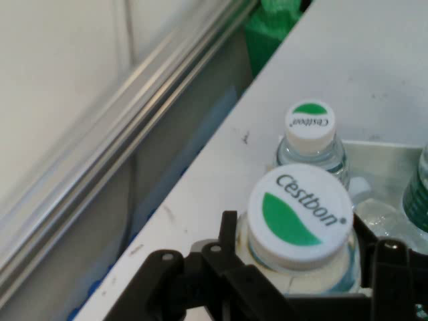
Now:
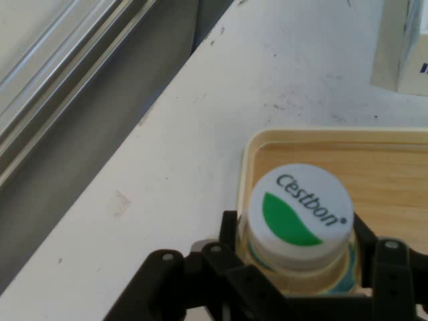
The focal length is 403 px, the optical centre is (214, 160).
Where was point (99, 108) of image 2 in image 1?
[21, 306]
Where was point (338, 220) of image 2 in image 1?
moved
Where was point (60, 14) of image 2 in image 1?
out of view
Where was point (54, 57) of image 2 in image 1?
out of view
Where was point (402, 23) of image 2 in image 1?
hidden
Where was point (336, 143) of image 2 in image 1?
out of view
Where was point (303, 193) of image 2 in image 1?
moved
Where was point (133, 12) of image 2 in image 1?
[44, 240]
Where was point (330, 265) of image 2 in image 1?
moved
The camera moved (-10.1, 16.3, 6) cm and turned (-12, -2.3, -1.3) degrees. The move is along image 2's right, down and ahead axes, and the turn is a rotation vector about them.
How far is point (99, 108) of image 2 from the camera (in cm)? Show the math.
In image 1: (21, 306)
Lens distortion: small
Corrected for the turn = (21, 306) rotated by (12, 2.3, 1.3) degrees = (47, 210)
Disparity in y = 210 - 108 = 102 px
Pixels from centre = 210 - 160 = 50 px
Depth = (focal length * move down - pixels from centre * move ahead) / disparity = (403 * 16.3 - 50 * 6) / 102 = (6568.9 - 300) / 102 = 6268.9 / 102 = 61.5 cm
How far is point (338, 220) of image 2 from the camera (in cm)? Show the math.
In image 1: it moved, so can't triangulate
Estimated depth ~ 13.8 cm
